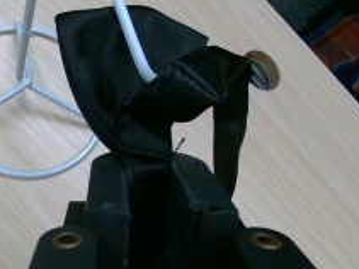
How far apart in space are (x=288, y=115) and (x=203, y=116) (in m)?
0.108

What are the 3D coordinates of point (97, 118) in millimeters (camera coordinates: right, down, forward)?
(-22, -4, 98)

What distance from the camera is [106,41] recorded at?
0.319 feet

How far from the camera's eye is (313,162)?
42.6cm

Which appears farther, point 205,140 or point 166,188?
point 205,140

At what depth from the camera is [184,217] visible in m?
0.083

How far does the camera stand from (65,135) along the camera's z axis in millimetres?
310

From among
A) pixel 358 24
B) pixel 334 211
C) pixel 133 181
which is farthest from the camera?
pixel 358 24

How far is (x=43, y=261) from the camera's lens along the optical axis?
0.061m

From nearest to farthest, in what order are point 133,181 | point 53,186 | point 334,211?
point 133,181, point 53,186, point 334,211

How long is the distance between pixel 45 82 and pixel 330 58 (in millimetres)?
974

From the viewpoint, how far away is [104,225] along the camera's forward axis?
0.074 metres

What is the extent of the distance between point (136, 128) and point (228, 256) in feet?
0.131

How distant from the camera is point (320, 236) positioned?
1.303 feet

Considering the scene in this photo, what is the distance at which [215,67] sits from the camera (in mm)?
95

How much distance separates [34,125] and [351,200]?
0.342m

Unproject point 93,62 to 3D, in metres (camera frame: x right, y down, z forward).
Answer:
(-0.023, -0.019, 0.097)

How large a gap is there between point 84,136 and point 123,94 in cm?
23.3

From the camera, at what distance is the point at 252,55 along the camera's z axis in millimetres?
444

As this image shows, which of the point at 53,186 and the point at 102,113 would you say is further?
the point at 53,186

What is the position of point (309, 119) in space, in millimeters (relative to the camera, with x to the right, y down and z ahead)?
(140, -15, 445)

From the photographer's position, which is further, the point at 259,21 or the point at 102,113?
the point at 259,21
